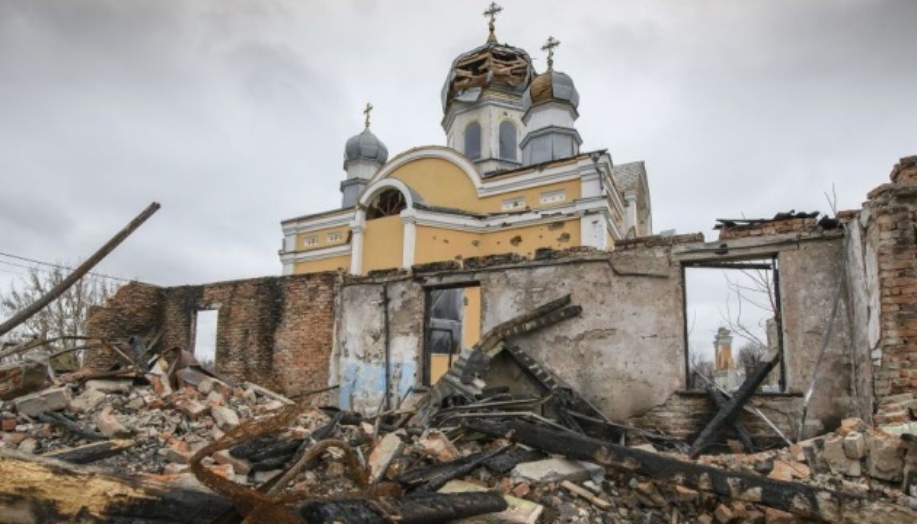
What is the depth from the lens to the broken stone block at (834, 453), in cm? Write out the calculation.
Edges: (827, 438), (842, 473)
Real span parallel to the image plane ≈ 34.2 cm
Span in the image = √((842 − 827)² + (473 − 438)²) = 38 px
Focal length ≈ 590 px
Depth = focal length × real span / span in the image = 590 × 34.2 / 38 = 531.0 cm
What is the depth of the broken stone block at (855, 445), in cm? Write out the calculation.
Edges: (854, 431), (854, 459)
Real span parallel to the image plane ≈ 24.8 cm
Span in the image = 459 − 431 = 28 px
Depth = focal length × real span / span in the image = 590 × 24.8 / 28 = 522.6 cm
